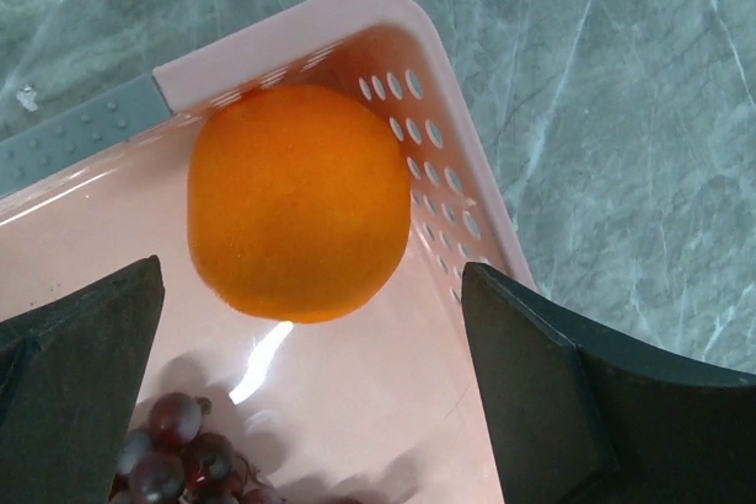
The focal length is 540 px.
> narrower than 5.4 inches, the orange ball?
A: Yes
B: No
A
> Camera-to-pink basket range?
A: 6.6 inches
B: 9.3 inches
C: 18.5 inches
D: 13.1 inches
B
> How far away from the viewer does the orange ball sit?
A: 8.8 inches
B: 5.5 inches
B
